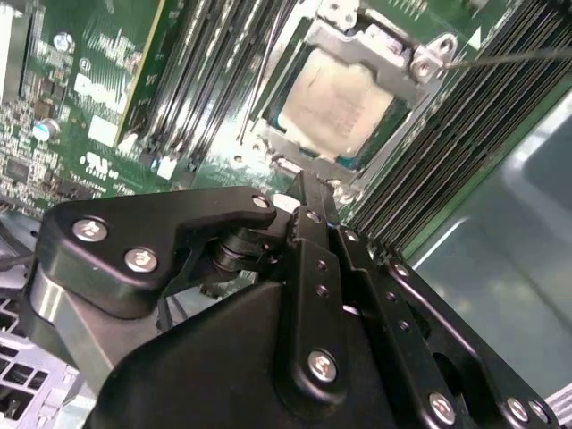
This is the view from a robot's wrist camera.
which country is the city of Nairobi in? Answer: Nairobi is in Kenya.
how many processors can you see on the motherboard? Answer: Just one.
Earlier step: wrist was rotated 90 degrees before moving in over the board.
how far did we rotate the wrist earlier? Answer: The wrist was rotated 90 degrees.
What's the distance to the metal-framed socket at pixel (420, 63) from the camera position? A rough figure will do. Reply in plain English. Answer: Roughly 16 centimeters from the viewpoint.
Is point (163, 96) less than 36 centimeters out from the lens? Answer: yes
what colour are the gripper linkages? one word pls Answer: Black
What's the straight distance from the metal-framed socket at pixel (420, 63) over to the cpu at pixel (345, 98)? A rough figure will do. Reply in plain English. Answer: roughly 4 centimeters
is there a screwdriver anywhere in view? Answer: No, I don't see a screwdriver in the photo.
